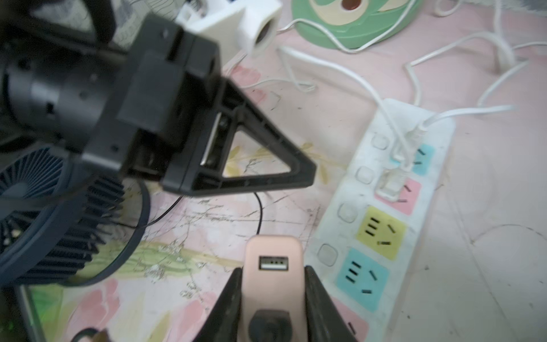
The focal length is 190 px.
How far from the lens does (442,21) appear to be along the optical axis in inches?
11.77

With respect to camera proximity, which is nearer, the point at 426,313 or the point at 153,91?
the point at 153,91

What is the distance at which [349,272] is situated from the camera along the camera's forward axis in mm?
177

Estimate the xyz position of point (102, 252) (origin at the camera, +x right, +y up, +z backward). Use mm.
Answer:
(-212, -98, -240)

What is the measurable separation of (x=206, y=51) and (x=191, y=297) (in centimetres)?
22.5

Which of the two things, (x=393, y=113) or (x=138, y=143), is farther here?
(x=393, y=113)

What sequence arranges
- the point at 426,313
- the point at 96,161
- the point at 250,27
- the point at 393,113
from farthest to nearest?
1. the point at 393,113
2. the point at 426,313
3. the point at 250,27
4. the point at 96,161

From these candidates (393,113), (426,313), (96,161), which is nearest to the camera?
(96,161)

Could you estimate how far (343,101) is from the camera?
0.896 feet

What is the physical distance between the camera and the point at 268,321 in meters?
0.068

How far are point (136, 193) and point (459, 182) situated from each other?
0.400 m

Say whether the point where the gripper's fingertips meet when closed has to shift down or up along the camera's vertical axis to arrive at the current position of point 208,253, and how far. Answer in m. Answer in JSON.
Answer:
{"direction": "down", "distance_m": 0.043}

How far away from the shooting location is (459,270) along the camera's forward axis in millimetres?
177

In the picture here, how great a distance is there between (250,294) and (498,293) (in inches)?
9.05

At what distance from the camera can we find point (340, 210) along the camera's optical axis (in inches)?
7.69

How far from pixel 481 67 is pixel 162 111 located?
1.263 feet

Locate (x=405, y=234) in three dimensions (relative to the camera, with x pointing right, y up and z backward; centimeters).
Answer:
(13.1, -6.0, -18.6)

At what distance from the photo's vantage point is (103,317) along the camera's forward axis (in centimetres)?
21.5

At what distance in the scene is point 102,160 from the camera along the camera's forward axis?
0.236 feet

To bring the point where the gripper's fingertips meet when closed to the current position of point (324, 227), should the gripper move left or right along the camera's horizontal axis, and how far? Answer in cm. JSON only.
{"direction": "right", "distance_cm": 5.3}

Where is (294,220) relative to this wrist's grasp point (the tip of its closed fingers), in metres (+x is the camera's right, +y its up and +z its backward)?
(0.027, -0.007, -0.133)

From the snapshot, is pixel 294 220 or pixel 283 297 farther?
pixel 294 220

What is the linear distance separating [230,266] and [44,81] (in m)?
0.199

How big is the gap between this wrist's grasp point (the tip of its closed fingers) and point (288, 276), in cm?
1.7

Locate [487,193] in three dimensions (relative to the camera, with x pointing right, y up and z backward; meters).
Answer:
(0.223, -0.024, -0.197)

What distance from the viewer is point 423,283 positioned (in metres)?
0.178

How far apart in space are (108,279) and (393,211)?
0.332 m
